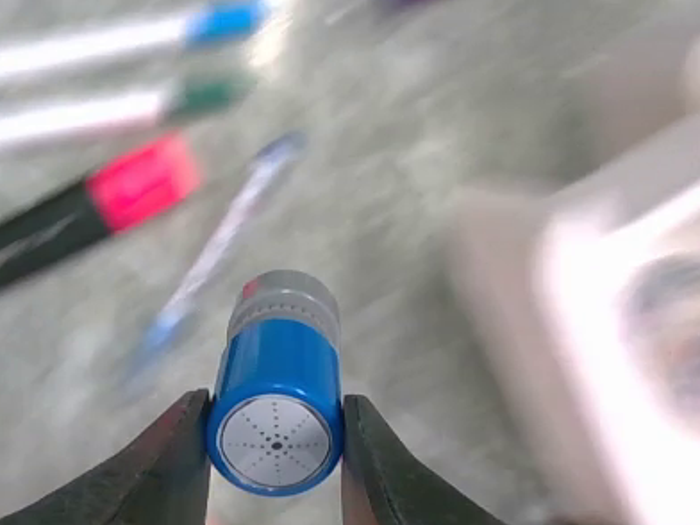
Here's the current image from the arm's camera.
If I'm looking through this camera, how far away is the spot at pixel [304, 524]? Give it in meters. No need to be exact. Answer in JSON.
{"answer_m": 0.35}
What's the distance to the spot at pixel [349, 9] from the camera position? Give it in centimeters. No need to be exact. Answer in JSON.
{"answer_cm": 31}
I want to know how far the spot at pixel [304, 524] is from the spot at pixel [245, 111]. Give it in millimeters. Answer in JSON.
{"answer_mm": 206}
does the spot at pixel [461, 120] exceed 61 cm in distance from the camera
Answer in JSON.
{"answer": false}
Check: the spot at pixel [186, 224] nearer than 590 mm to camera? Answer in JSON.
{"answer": true}
